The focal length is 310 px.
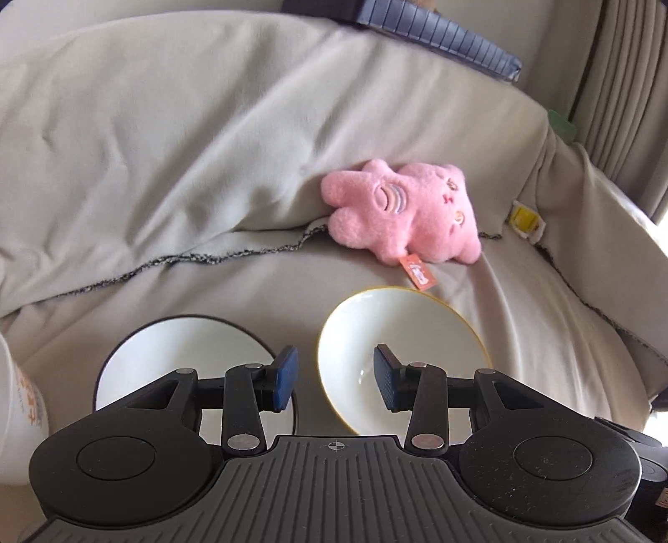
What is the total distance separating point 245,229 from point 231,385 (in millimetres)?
326

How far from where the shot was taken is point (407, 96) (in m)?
0.369

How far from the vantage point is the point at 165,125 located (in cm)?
25.8

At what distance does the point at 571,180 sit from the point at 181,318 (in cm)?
71.8

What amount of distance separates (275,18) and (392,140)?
0.232 meters

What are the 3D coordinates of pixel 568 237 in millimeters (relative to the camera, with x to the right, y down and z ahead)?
(484, -77, 517)

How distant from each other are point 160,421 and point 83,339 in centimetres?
27.4

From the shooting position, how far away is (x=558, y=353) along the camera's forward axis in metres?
0.363

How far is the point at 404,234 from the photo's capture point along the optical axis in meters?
0.387

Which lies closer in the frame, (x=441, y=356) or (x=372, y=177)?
(x=441, y=356)

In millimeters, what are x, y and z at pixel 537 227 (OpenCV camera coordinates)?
(435, -103, 565)

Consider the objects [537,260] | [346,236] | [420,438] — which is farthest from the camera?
[537,260]

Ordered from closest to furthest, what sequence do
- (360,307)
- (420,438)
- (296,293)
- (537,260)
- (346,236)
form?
(420,438) < (360,307) < (296,293) < (346,236) < (537,260)

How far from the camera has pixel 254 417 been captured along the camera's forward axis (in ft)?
0.229

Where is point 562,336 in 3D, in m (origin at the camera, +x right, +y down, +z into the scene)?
(0.355, 0.097, 0.388)

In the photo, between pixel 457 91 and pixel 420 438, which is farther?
pixel 457 91

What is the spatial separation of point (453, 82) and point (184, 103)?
14.74 inches

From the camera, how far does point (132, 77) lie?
0.684ft

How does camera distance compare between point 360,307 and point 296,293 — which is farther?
point 296,293

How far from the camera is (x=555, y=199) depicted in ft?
1.779

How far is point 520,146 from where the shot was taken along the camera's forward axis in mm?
527

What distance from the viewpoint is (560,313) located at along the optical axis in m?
0.426

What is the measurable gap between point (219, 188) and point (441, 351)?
0.287 m
